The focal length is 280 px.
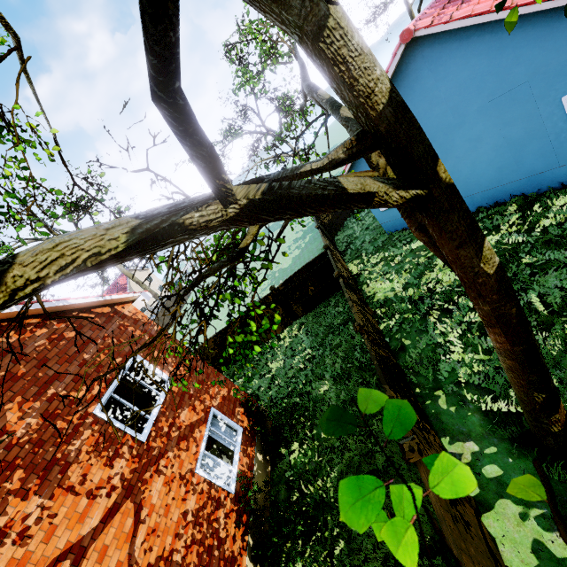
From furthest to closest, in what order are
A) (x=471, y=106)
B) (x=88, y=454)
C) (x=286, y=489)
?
(x=471, y=106) → (x=286, y=489) → (x=88, y=454)

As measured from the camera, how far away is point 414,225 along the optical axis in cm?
352

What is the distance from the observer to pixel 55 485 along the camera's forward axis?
16.8ft

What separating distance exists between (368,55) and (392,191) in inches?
42.3

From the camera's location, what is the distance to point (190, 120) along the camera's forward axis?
1.19 m

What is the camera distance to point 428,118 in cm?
1014

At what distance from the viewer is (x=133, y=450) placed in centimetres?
650

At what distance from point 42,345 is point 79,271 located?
678 cm

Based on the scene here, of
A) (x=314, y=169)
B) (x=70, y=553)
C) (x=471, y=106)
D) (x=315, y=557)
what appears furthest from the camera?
(x=471, y=106)

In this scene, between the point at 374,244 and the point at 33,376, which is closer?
the point at 33,376

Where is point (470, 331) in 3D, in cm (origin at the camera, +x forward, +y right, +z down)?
(821, 543, 140)

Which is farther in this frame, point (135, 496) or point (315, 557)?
point (315, 557)

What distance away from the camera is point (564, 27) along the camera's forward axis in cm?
706

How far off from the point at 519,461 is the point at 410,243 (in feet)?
31.1

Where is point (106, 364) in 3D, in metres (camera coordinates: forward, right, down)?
(7.23, -4.51, 2.07)

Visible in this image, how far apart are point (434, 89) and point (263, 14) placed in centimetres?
996

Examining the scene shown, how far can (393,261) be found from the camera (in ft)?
43.2

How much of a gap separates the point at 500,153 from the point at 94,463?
47.6 ft

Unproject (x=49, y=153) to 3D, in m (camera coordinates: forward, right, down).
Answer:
(4.76, -3.94, -2.18)

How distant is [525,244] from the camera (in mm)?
9156

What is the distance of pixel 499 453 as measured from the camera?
584 centimetres

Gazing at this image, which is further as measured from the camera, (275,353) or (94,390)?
(275,353)

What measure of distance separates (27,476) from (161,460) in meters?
2.64
